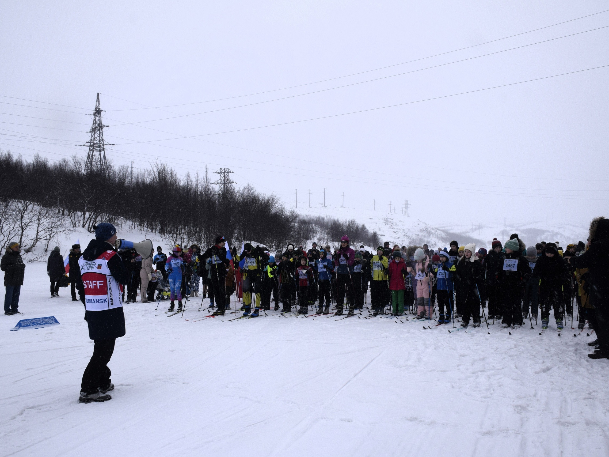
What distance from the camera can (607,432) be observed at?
3625 mm

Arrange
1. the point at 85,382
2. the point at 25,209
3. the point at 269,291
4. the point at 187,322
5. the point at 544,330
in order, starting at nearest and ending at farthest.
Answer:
the point at 85,382 < the point at 544,330 < the point at 187,322 < the point at 269,291 < the point at 25,209

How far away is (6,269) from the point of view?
1097 centimetres

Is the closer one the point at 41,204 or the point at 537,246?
the point at 537,246

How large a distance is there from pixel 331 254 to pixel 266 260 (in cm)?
245

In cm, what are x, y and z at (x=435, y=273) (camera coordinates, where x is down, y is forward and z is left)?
(119, 998, -343)

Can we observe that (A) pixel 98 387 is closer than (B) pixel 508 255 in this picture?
Yes

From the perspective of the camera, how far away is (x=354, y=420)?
4007mm

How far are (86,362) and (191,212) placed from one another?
1312 inches

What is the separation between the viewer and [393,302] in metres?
10.9

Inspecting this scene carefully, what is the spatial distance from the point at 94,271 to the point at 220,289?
6.73 m

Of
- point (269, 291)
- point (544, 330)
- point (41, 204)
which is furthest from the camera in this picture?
point (41, 204)

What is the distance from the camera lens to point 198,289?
1643 cm

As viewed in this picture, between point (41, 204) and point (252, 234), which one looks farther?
point (252, 234)

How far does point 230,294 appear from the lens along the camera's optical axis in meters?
12.8

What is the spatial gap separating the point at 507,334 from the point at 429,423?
507cm

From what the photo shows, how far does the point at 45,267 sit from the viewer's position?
80.8 feet

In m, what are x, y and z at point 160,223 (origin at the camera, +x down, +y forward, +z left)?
(-0.45, 38.34, 14.41)

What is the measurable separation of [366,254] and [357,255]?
1.47 m

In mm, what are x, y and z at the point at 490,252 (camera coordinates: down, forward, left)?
(593, 9308, -4558)

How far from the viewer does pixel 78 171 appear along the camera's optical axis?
36.4 m

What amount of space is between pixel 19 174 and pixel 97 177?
6328mm

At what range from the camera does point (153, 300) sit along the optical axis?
14.5 m
